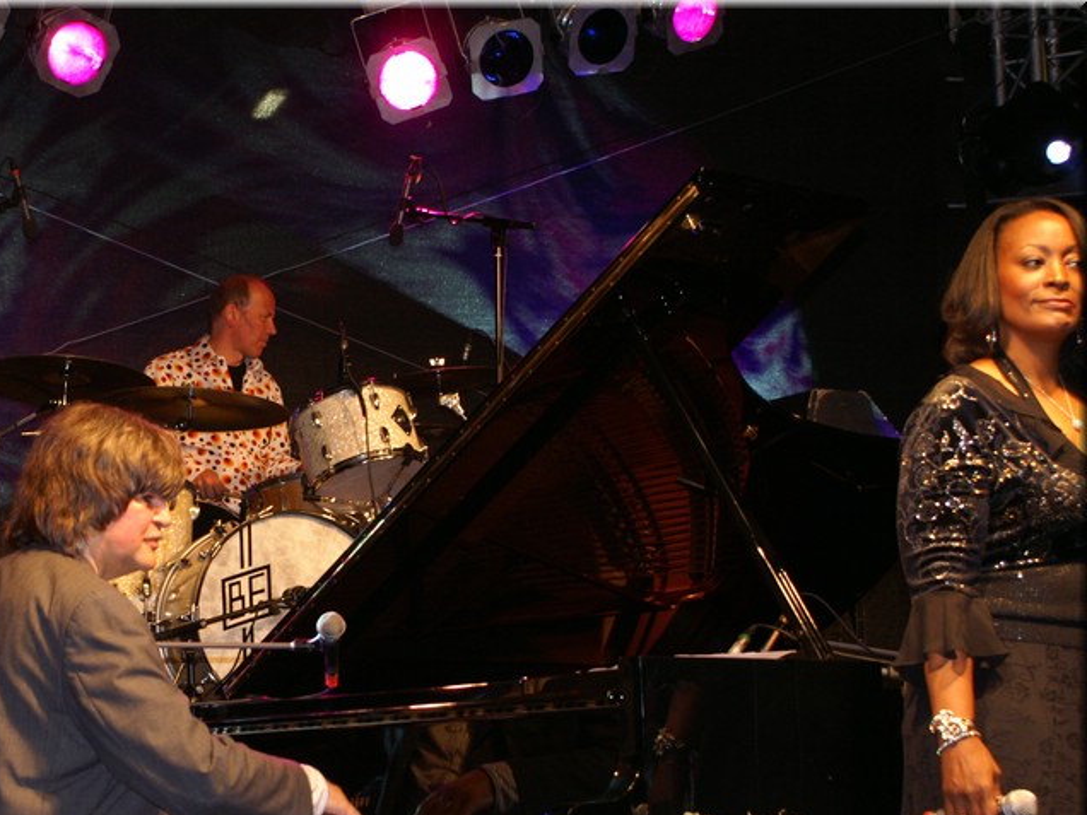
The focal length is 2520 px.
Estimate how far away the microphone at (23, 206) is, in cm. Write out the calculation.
Edges: (16, 164), (33, 240)
Physical size parallel to the image plane ≈ 21.3 cm
Apparent size = sqrt((33 - 16)^2 + (240 - 164)^2) = 78 px
Distance from the camera = focal length * physical size / apparent size = 2520 * 21.3 / 78 = 688.2 cm
